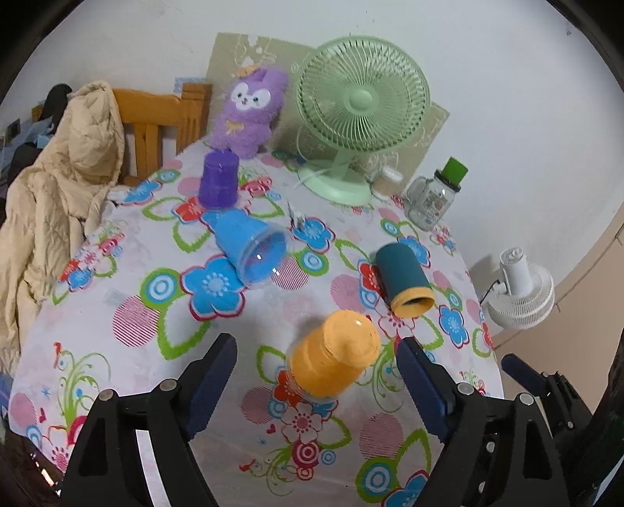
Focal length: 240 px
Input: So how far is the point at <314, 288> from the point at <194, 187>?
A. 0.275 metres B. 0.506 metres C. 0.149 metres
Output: A
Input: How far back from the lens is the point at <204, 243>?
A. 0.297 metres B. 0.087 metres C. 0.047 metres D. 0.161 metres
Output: A
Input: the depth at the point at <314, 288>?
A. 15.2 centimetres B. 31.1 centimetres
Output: B
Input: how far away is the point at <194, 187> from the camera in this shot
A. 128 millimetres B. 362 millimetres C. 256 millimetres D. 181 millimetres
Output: B
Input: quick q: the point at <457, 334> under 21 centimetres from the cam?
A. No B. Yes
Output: A
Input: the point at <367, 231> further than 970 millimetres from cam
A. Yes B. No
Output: B
